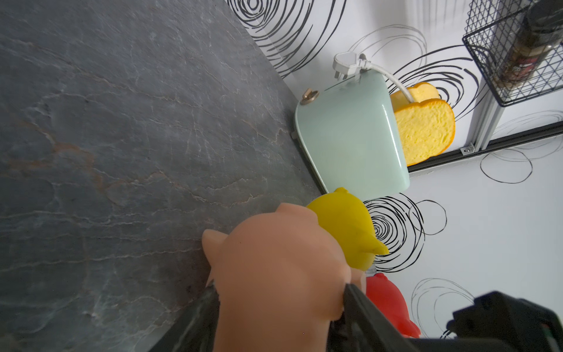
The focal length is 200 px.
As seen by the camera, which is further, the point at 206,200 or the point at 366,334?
the point at 206,200

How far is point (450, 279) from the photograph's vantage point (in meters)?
0.647

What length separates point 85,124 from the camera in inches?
4.60

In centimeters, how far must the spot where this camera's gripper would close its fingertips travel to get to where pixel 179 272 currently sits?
8.6

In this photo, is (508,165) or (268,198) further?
(508,165)

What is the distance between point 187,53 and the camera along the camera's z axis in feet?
0.659

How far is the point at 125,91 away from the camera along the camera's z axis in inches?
5.53

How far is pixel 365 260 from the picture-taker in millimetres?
244

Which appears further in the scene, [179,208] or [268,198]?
[268,198]

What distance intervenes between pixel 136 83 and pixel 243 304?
0.164m

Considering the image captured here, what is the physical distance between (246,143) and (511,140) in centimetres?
92.5

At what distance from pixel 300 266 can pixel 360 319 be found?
35 millimetres

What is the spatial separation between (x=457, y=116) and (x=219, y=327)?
2.579ft

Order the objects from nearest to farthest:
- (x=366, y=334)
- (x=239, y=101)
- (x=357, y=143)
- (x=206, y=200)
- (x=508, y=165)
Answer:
1. (x=366, y=334)
2. (x=206, y=200)
3. (x=239, y=101)
4. (x=357, y=143)
5. (x=508, y=165)

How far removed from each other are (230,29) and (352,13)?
234mm

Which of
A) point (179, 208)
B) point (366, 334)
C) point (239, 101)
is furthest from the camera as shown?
point (239, 101)

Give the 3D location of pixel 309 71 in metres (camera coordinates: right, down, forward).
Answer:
(0.069, -0.229, 0.453)

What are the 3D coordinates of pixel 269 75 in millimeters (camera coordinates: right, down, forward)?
(-18, -175, 359)

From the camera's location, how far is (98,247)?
10.8 cm

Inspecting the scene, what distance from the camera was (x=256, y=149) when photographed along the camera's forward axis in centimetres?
26.3

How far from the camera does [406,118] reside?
1.055ft

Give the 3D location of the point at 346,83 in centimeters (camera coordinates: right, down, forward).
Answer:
(10.9, -14.3, 31.9)

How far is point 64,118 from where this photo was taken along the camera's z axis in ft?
0.360

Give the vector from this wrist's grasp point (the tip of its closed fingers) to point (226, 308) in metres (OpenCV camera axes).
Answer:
(-0.028, 0.013, 0.008)

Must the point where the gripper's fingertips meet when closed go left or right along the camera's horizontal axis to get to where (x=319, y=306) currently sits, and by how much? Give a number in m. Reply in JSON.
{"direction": "right", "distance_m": 0.019}

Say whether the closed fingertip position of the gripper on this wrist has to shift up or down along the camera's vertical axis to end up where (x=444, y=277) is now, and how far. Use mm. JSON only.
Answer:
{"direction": "down", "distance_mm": 262}

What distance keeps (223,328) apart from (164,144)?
0.128m
